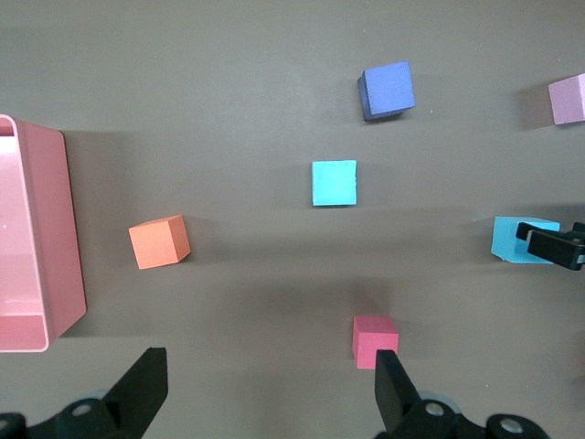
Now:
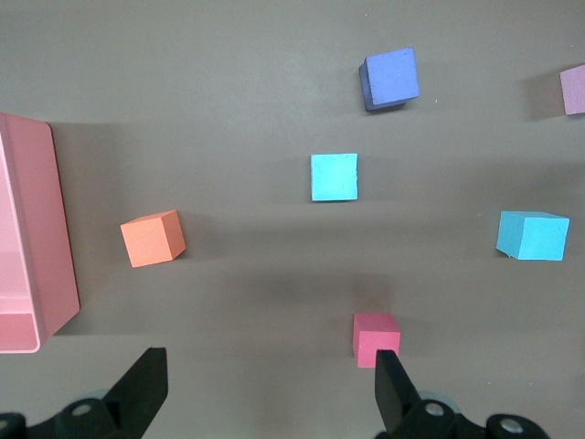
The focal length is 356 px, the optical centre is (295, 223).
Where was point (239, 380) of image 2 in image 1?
[242, 382]
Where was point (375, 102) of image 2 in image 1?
[373, 112]
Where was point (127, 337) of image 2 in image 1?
[132, 339]
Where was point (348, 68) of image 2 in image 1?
[347, 80]
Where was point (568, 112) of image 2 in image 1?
[556, 122]
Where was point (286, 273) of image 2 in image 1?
[288, 276]
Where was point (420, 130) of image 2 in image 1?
[417, 138]
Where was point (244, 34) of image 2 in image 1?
[249, 48]
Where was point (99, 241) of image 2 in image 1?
[107, 245]
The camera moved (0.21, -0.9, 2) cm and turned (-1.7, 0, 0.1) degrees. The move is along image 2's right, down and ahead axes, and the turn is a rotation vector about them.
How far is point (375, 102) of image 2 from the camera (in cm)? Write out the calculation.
Match in image 1: (373, 112)
Lens distortion: small
With the camera's turn undone = (373, 112) rotated by (1.7, 0, -0.1) degrees = (374, 100)
Shift in y = 100 - 102 = -2 px, too small to triangulate
Depth ≈ 44.7 cm
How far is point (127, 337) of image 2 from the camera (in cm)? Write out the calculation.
Match in image 1: (132, 339)
Lens distortion: small
With the camera's turn undone = (132, 339) rotated by (1.7, 0, -0.1) degrees = (134, 328)
Shift in y = 328 - 337 = -9 px, too small to triangulate
Depth ≈ 58.4 cm
